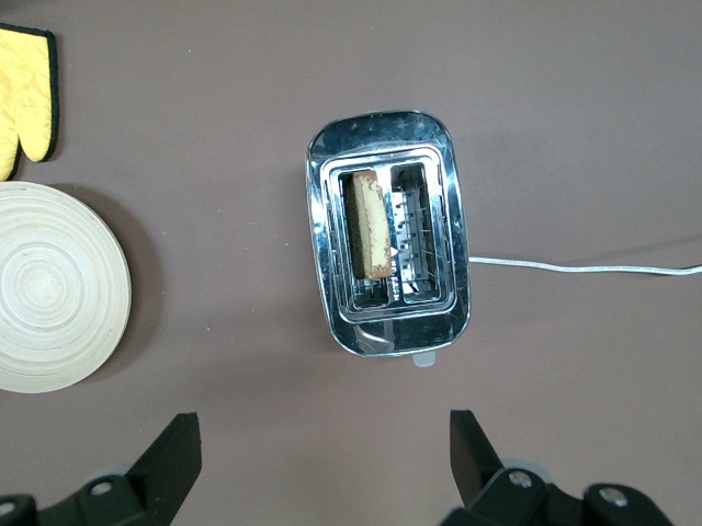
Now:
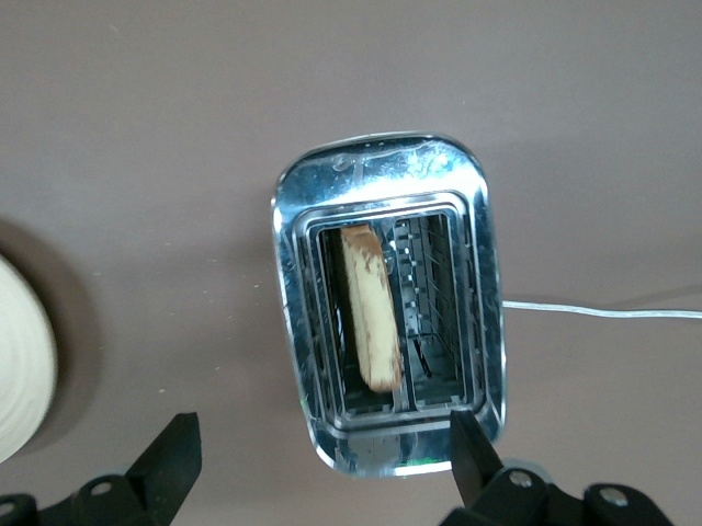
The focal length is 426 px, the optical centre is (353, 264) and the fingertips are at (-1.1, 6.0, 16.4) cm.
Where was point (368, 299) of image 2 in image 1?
[370, 206]
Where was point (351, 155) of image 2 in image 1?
[360, 122]
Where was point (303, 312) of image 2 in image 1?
[326, 230]
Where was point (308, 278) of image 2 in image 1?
[330, 208]
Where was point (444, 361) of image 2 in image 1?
[427, 283]
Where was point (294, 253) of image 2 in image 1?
[321, 189]
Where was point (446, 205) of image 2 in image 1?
[425, 157]
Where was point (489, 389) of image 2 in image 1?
[457, 288]
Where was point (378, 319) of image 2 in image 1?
[377, 219]
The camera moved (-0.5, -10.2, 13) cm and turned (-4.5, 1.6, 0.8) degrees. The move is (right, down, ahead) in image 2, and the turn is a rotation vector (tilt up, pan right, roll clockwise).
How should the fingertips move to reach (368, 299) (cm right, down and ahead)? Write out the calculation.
In image 1: (370, 206)
Lens distortion: small
With the camera's turn undone = (370, 206) rotated by (4.5, -1.6, -0.8) degrees = (357, 171)
Shift in y = 171 - 299 = -128 px
Pixels from centre = 171 - 264 = -93 px
Depth = (focal length * move down - pixels from centre * move ahead) / shift = (426 * (-10.2) - (-93) * 13) / (-128) = (-4345.2 - (-1209)) / (-128) = -3136.2 / (-128) = 24.5 cm
Right of the camera = (x - centre x) * depth / focal length = (368 - 353) * 24.5 / 426 = 0.9 cm
Down from the camera = (y - centre y) * depth / focal length = (299 - 264) * 24.5 / 426 = 2.0 cm
Offset = (right, down, depth) - fingertips = (0.9, 2.0, 24.5) - (-1.1, 6.0, 16.4) = (2.0, -4.0, 8.1) cm
Would the fingertips close on that exact spot? no
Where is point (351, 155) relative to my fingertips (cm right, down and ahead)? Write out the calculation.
In image 1: (360, 122)
Lens distortion: small
With the camera's turn undone = (360, 122) rotated by (4.5, -1.6, -0.8) degrees = (346, 84)
Shift in y = 84 - 155 = -71 px
Pixels from centre = 84 - 264 = -180 px
Depth = (focal length * move down - pixels from centre * move ahead) / shift = (426 * (-10.2) - (-180) * 13) / (-71) = (-4345.2 - (-2340)) / (-71) = -2005.2 / (-71) = 28.2 cm
Right of the camera = (x - centre x) * depth / focal length = (351 - 353) * 28.2 / 426 = -0.1 cm
Down from the camera = (y - centre y) * depth / focal length = (155 - 264) * 28.2 / 426 = -7.2 cm
Offset = (right, down, depth) - fingertips = (-0.1, -7.2, 28.2) - (-1.1, 6.0, 16.4) = (1.0, -13.2, 11.8) cm
Would the fingertips close on that exact spot? no
